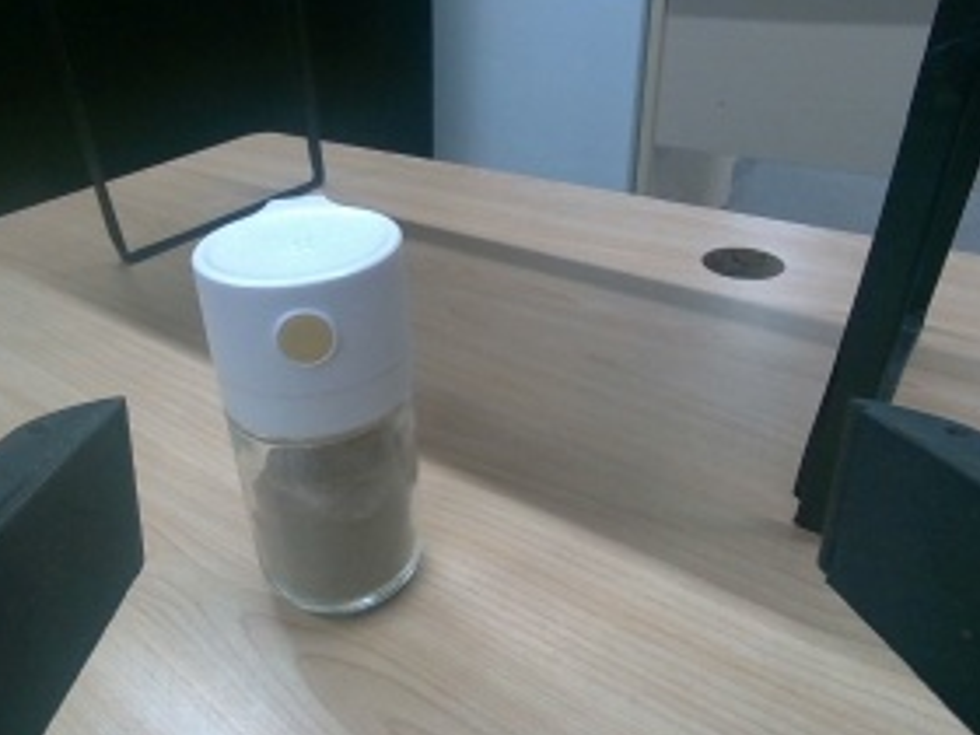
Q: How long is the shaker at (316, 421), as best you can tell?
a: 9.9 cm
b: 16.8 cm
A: b
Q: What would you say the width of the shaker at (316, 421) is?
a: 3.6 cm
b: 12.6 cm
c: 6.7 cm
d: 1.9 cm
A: c
